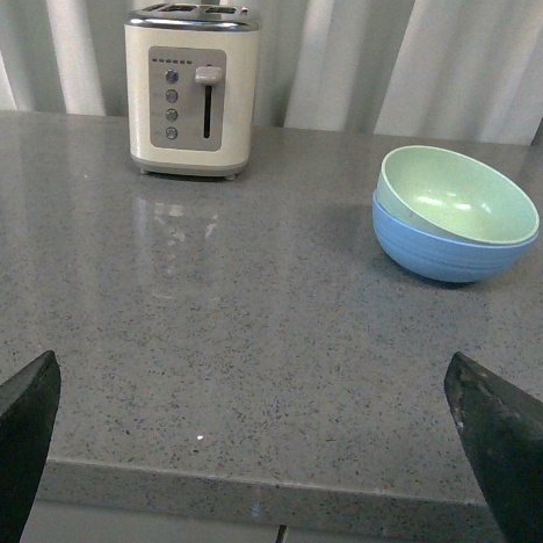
Robot, how far forward along the tool axis is the blue bowl at (443, 259) from your fingertips, in cm? Say it as you would aloud.
=> twenty-four centimetres
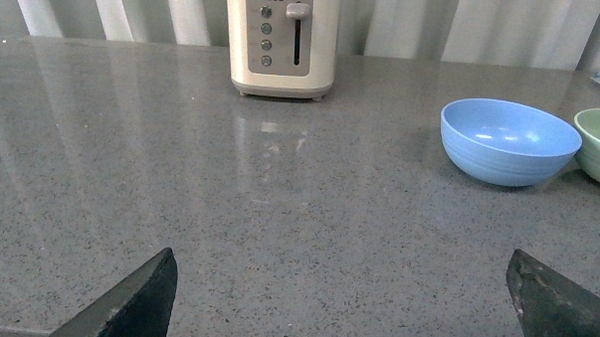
Robot, how far forward along the tool axis is the blue bowl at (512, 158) from your fingertips, in cm? Say it as you would aloud.
=> twenty-three centimetres
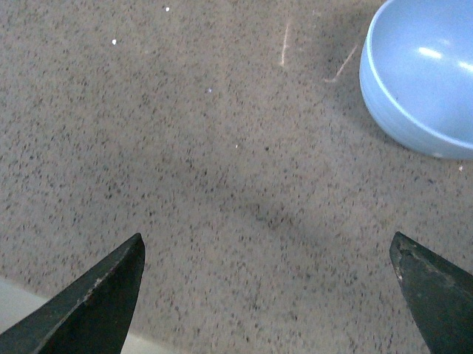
Robot, how far forward along the tool axis is the blue bowl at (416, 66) from your fingertips, in cm? Say it as you would aloud.
=> nineteen centimetres
